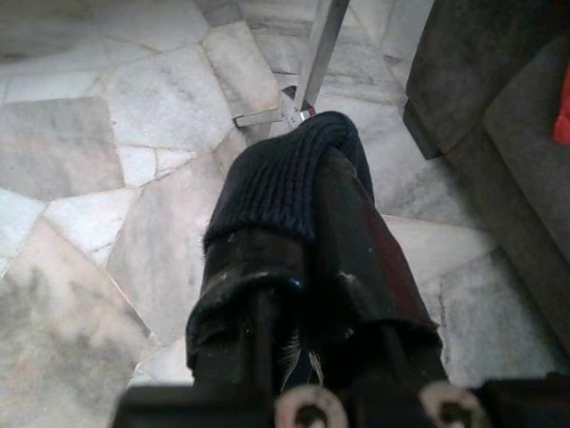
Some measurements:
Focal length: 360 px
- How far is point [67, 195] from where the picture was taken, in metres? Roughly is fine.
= 0.74
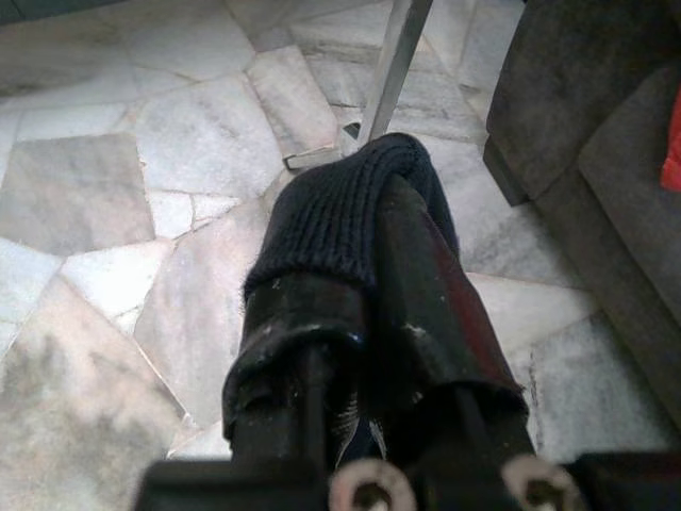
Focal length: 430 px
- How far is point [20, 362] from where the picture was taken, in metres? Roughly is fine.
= 0.67
